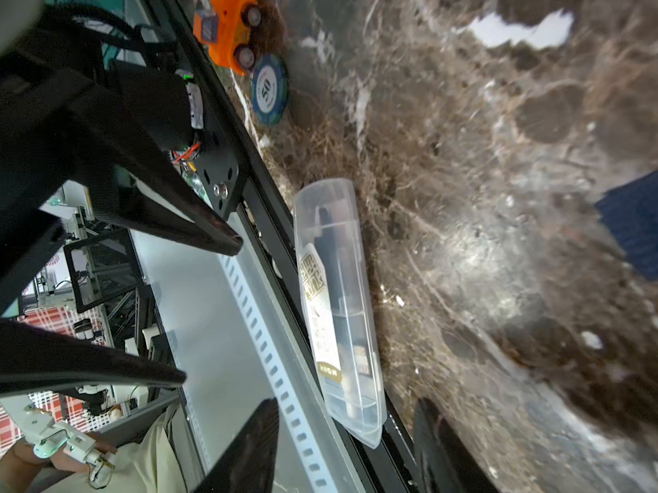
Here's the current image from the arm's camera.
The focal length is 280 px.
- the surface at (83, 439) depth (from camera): 72.9 centimeters.
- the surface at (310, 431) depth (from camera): 21.4 centimeters.
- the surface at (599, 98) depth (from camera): 7.7 centimeters.
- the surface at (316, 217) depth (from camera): 15.3 centimeters.
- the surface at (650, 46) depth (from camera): 6.9 centimeters.
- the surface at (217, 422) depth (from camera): 40.0 centimeters.
